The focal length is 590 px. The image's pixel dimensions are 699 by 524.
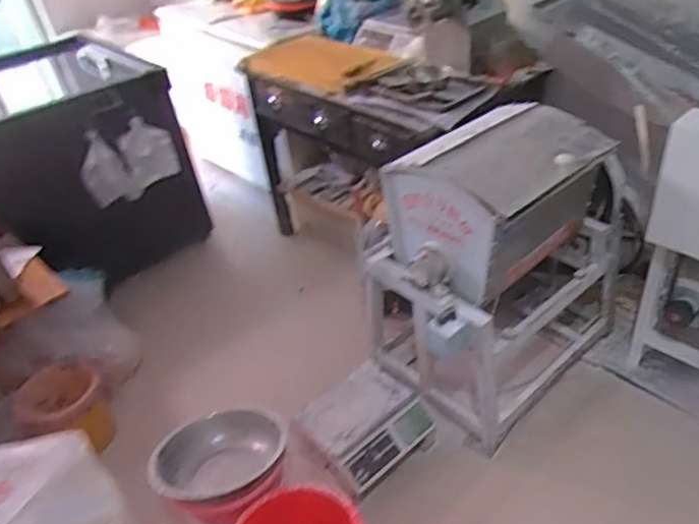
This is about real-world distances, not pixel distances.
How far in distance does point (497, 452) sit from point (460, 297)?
21.33 inches

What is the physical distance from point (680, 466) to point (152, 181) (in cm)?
231.4

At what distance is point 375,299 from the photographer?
1.946 meters

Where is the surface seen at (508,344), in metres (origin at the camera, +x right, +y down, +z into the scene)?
(0.465, 0.240, 1.657)

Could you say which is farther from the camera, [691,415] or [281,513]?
[691,415]

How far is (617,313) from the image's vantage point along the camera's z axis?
7.323 feet

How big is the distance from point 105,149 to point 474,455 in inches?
71.17

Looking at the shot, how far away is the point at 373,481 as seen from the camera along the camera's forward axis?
1.741 meters

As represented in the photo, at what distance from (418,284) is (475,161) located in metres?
0.393

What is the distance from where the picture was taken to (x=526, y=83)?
2.191 m

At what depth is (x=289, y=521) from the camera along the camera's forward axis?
1455 mm

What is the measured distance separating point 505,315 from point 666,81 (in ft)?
3.328

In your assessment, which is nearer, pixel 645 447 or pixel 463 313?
pixel 463 313

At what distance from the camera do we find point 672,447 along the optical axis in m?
1.831

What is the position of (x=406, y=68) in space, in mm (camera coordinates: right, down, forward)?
(218, -711, 2182)

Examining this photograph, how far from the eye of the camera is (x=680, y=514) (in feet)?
5.470

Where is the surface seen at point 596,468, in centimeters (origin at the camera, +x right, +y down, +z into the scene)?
(80.2, 66.9, 179.6)

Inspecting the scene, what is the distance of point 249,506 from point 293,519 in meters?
0.120

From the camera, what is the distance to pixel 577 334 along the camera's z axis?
2.070 meters

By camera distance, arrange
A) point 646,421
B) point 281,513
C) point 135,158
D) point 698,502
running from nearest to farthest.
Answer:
point 281,513, point 698,502, point 646,421, point 135,158

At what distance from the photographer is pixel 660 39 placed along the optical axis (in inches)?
68.75

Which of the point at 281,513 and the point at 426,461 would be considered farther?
the point at 426,461

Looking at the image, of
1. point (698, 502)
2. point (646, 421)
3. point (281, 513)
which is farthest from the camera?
point (646, 421)
